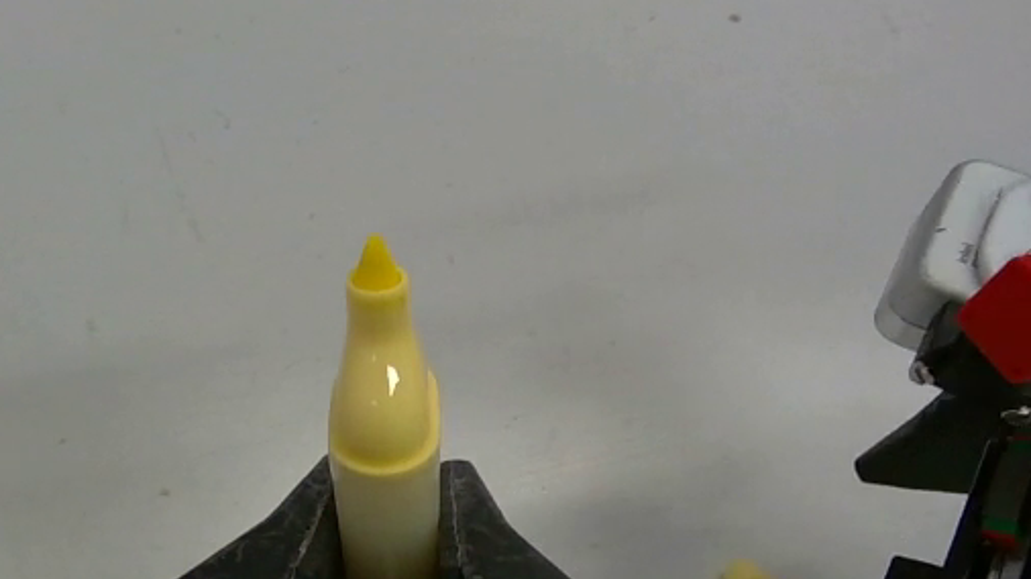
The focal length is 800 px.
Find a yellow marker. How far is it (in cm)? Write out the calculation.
Pixel: (384, 431)
Endpoints: (335, 500), (439, 500)
Size in the image = 439 - 335 = 104 px
Actual size ~ 1.4 cm
Distance = focal length * actual size / size in the image = 800 * 1.4 / 104 = 10.8 cm
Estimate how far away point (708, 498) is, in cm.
37.7
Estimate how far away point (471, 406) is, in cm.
36.9
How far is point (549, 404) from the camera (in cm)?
37.7
